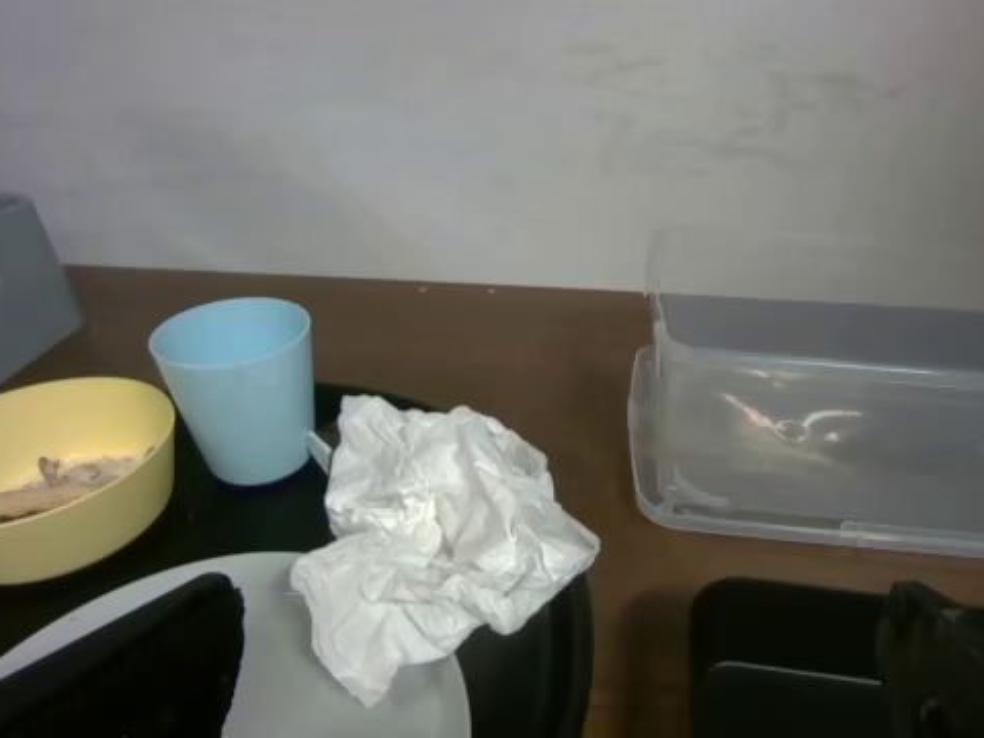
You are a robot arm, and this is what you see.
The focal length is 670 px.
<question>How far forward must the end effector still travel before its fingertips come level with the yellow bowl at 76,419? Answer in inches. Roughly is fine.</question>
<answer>Approx. 10 inches</answer>
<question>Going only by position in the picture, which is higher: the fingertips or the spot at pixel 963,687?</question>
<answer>The fingertips</answer>
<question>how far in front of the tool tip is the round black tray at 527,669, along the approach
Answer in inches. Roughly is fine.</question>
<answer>Approx. 5 inches</answer>
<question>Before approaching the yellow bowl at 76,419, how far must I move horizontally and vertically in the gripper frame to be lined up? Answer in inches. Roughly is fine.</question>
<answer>10 inches left, then 4 inches down</answer>
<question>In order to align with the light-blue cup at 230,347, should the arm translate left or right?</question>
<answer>Left</answer>
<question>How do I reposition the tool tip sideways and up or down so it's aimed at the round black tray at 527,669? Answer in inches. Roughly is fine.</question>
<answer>0 inches left, then 6 inches down</answer>
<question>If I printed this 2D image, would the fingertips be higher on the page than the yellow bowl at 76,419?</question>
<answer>No</answer>
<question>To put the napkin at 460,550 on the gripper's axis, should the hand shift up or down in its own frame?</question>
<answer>Down</answer>
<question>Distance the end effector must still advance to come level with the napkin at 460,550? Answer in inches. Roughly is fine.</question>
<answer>Approx. 6 inches</answer>
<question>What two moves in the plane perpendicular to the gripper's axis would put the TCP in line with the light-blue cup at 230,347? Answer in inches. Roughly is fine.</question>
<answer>7 inches left, then 3 inches down</answer>
